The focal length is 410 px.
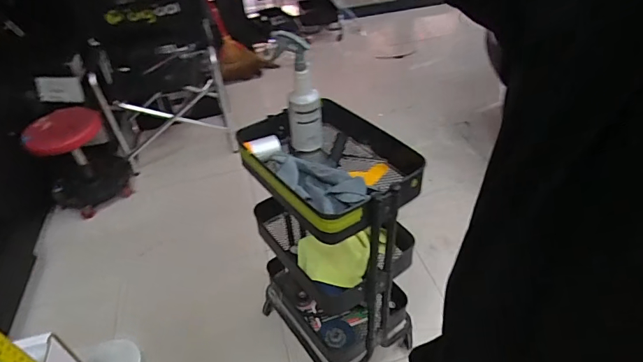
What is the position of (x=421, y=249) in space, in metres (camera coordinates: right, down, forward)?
(0.428, 0.296, 1.757)

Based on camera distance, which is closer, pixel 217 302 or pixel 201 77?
pixel 217 302

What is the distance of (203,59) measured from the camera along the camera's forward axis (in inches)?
100.43

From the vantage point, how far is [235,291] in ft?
5.427

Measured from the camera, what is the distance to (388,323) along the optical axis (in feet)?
4.221

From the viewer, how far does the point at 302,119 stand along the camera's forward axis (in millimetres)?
1063

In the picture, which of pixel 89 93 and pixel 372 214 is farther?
pixel 89 93

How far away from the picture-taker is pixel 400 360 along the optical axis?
138.9cm

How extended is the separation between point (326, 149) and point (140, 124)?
190.7 centimetres

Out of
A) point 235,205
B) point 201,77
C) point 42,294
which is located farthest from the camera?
point 201,77

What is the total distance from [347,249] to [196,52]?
1886 millimetres

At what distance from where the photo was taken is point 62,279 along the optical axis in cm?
174.4

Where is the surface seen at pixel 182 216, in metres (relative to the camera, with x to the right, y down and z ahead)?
(-0.727, 0.185, 2.143)

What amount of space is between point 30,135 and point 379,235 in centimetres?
176.2

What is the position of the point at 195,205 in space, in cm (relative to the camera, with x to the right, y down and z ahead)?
(-68.1, 13.4, 220.7)

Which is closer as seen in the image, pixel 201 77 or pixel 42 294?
pixel 42 294

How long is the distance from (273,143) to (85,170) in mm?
1611

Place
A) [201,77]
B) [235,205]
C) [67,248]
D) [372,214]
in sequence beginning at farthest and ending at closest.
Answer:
1. [201,77]
2. [235,205]
3. [67,248]
4. [372,214]

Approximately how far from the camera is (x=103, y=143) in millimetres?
2256

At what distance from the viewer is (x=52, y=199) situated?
2.159 meters

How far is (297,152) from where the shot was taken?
1.142 m

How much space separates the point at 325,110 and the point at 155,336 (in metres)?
1.019

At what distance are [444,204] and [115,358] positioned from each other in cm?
170.0
